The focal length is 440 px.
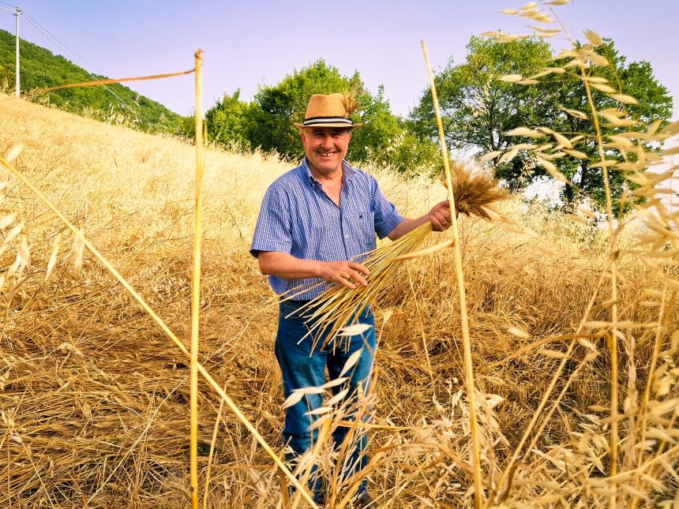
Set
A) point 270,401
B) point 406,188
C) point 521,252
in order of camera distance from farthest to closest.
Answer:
point 406,188 → point 521,252 → point 270,401

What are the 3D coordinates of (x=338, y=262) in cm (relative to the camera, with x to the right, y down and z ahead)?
(0, 3, 161)

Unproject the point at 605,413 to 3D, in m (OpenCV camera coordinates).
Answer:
(1.61, 0.96, 2.63)

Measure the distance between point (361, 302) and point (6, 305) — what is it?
2114 millimetres

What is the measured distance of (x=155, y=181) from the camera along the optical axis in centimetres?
544

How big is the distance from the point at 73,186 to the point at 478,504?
484 centimetres

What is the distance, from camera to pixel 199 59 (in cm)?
52

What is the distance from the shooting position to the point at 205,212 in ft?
15.8

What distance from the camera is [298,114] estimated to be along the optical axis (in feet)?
76.1

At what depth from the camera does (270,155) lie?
37.9 feet

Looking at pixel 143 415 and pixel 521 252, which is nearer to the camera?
pixel 143 415

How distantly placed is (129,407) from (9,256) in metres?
1.46

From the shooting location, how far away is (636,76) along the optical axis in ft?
61.9

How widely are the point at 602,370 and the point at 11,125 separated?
8.27 meters

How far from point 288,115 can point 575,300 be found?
76.0 feet

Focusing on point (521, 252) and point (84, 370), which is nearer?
point (84, 370)

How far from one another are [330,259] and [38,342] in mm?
1807

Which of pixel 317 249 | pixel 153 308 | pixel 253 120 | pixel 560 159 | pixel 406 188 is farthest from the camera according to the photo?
pixel 253 120

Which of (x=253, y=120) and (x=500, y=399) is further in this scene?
(x=253, y=120)

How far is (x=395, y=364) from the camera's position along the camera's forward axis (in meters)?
2.82

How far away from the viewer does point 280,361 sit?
6.58ft

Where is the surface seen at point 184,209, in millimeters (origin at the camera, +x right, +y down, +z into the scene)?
(-1634, -474, 4582)

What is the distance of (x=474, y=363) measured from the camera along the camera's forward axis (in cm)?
307
